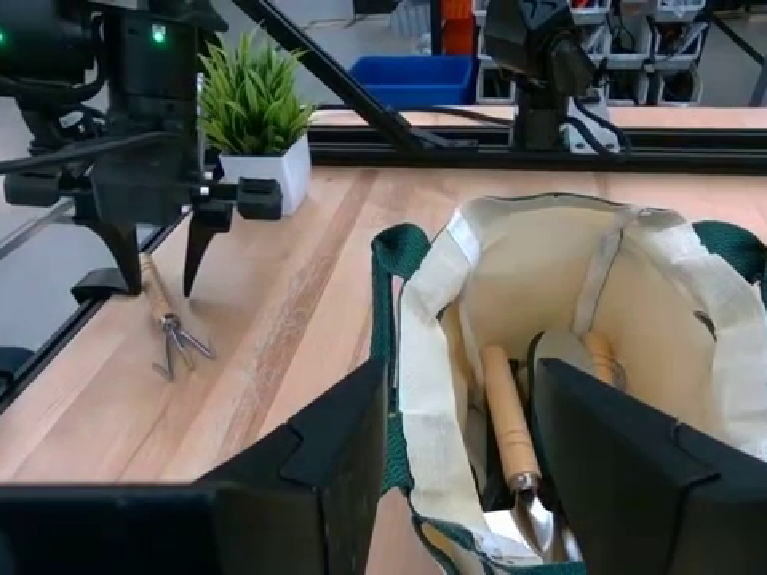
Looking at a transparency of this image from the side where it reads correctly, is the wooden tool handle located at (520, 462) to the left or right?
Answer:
right
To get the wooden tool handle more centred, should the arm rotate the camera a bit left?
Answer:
no
